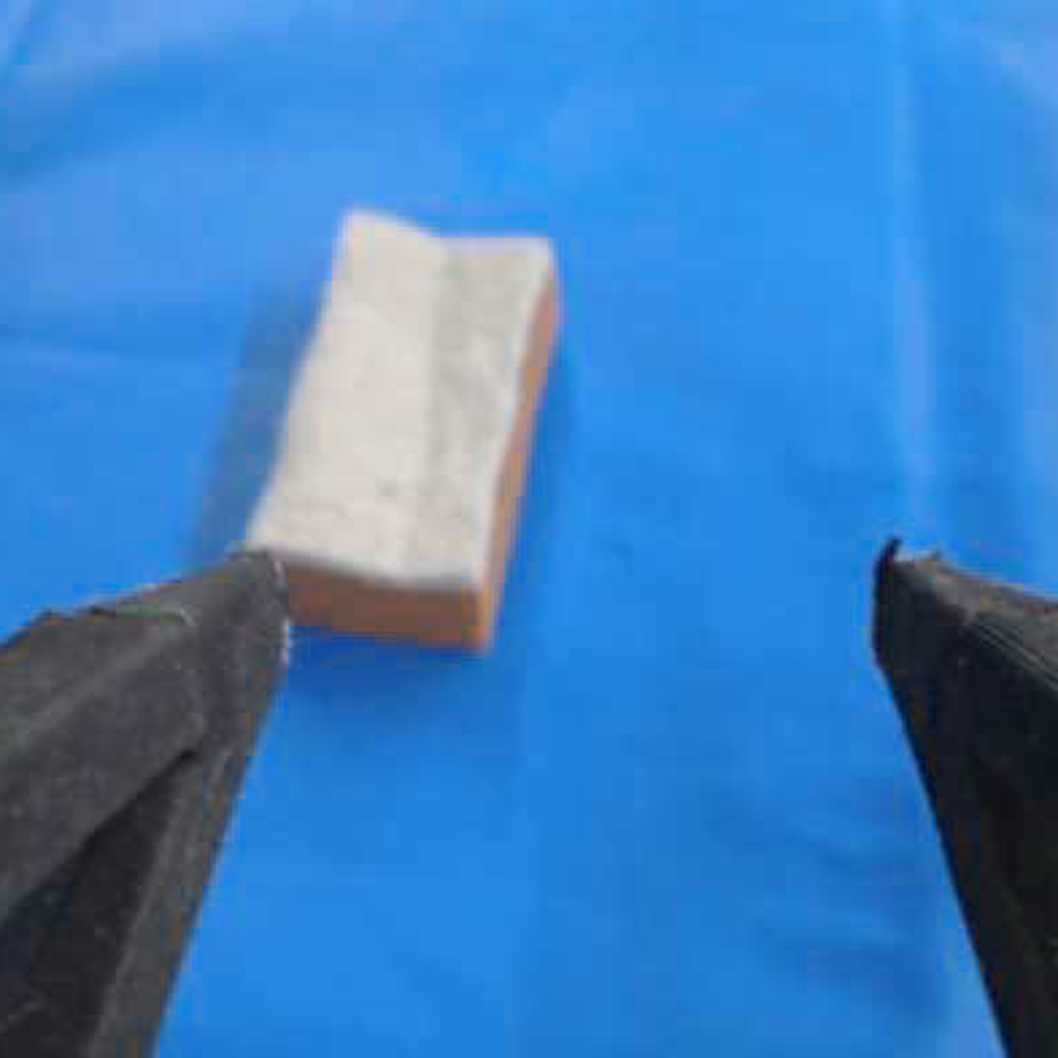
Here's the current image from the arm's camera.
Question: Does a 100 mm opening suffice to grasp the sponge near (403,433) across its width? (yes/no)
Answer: Yes

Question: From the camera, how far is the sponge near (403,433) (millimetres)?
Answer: About 380 mm

